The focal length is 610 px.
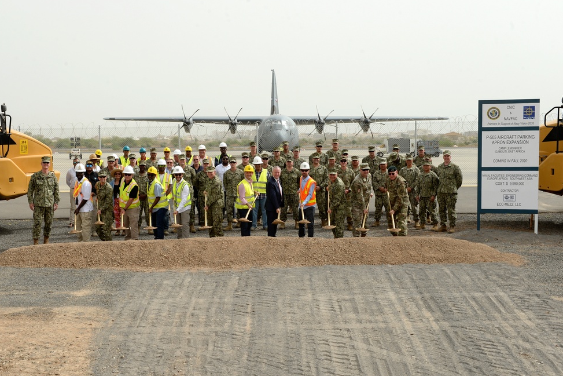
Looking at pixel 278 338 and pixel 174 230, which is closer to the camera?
pixel 278 338

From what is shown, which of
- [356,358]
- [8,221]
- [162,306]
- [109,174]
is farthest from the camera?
[8,221]

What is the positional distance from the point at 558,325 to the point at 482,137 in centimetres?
759

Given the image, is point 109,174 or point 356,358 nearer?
point 356,358

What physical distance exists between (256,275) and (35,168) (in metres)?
9.07

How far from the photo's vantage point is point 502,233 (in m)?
14.2

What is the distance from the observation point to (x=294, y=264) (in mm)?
10829

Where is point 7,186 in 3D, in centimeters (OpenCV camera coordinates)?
(-673, -3, 1494)

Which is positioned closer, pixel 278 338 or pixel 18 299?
pixel 278 338

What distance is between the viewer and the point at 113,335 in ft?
24.4

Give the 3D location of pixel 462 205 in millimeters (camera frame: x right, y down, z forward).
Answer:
(5832, 578, 19539)

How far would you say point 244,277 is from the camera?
9.99m

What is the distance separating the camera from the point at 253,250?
36.9 ft

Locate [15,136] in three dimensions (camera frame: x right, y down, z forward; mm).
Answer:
(-7023, -1359, 16024)

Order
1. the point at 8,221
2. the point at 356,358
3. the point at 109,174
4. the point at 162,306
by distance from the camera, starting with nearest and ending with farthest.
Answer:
the point at 356,358, the point at 162,306, the point at 109,174, the point at 8,221

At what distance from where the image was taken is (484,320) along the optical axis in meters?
7.85

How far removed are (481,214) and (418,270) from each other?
8567 mm

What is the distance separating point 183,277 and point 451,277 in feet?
14.3

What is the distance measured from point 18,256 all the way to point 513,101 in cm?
1131

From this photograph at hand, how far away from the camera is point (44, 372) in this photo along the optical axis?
21.1 ft

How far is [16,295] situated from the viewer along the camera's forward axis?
9.27 metres

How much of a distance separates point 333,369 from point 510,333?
8.05ft

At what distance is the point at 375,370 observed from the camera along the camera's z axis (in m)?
6.39
